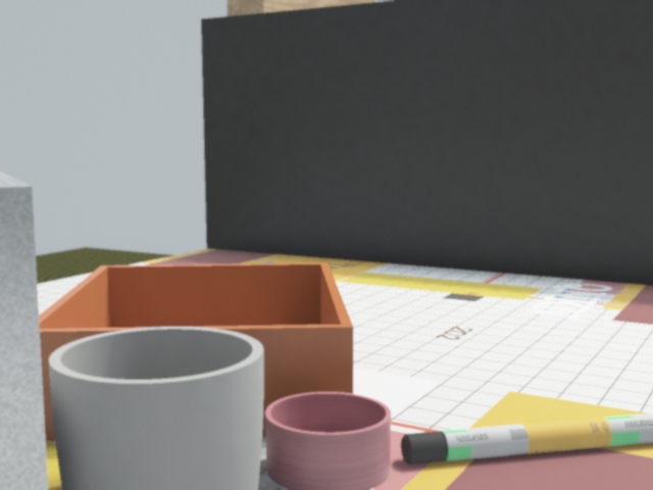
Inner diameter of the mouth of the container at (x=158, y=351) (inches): 2.2 inches
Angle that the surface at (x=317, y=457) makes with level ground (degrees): 89°
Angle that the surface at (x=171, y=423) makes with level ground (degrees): 89°
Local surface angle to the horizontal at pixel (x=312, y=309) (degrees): 90°
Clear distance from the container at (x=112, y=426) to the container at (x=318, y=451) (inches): 0.2 inches
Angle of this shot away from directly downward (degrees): 82°
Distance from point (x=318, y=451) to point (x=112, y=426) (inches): 2.7 inches
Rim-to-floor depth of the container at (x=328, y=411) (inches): 0.6 inches
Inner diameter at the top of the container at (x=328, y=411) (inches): 1.5 inches
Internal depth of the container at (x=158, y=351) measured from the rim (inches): 1.7 inches
